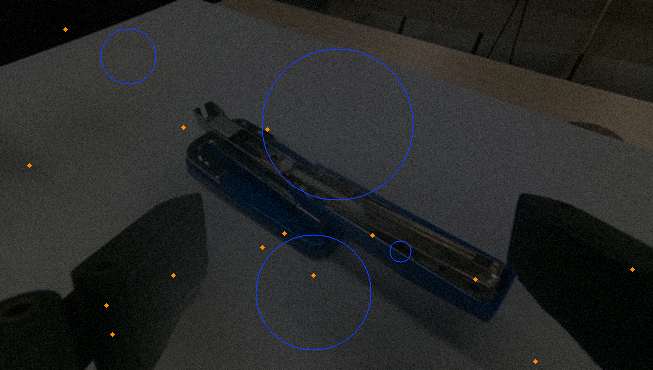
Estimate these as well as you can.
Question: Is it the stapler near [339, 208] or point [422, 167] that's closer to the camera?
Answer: the stapler near [339, 208]

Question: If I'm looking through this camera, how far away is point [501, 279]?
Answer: ~0.137 m

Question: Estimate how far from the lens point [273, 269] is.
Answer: ~0.186 m

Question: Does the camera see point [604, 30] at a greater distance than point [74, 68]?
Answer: yes

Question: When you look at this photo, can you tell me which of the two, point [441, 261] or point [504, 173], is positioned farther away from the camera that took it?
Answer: point [504, 173]

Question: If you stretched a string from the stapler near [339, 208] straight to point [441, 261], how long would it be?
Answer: ~0.055 m

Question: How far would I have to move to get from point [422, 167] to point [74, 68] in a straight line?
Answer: ~0.395 m

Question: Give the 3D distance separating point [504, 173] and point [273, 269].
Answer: ~0.162 m

